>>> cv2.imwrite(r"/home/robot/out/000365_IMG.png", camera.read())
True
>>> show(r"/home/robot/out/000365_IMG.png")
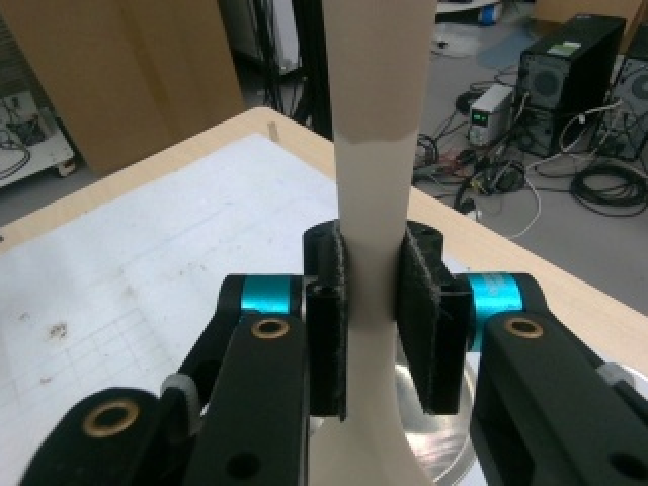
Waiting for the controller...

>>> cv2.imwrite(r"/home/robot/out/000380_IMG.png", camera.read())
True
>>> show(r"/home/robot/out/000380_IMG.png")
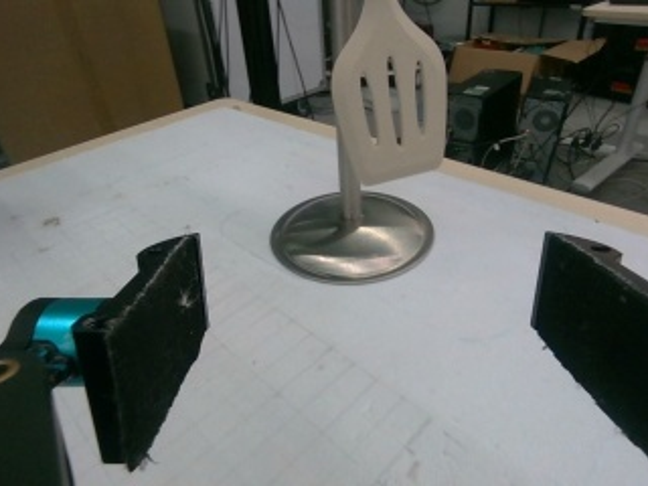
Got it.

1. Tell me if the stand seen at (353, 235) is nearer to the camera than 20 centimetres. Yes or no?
No
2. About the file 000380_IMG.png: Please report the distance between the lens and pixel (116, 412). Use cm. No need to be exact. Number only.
6
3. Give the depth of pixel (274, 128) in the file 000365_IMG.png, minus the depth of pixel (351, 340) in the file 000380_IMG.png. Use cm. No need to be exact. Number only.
38
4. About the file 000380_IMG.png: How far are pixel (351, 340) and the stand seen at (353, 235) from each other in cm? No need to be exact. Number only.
12
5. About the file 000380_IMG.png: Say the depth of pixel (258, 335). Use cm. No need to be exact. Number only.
31
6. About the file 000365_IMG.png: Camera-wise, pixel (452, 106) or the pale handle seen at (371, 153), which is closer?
pale handle seen at (371, 153)
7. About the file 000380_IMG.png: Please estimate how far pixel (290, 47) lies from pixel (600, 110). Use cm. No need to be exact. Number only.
168
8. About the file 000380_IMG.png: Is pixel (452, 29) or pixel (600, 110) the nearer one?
pixel (600, 110)
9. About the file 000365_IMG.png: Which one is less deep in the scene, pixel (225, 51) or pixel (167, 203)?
pixel (167, 203)
